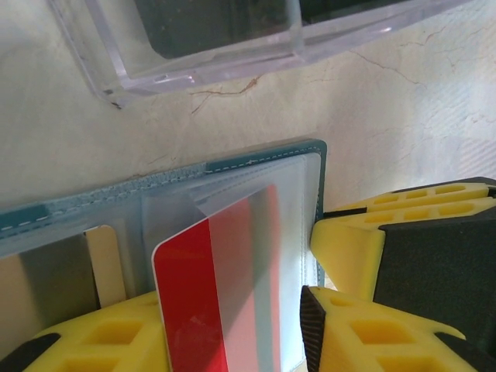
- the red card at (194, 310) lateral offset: Left 0.013 meters
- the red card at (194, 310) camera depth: 0.073 meters
